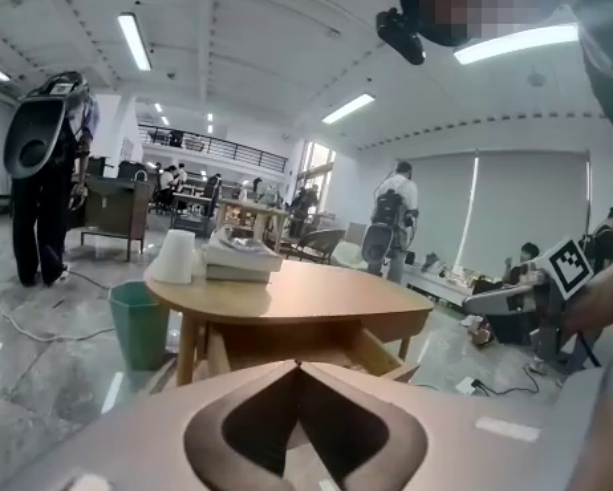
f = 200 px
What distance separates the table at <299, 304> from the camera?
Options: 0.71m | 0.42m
0.42m

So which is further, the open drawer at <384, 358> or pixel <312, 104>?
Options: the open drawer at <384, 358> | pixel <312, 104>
pixel <312, 104>

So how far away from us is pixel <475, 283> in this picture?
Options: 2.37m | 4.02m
2.37m

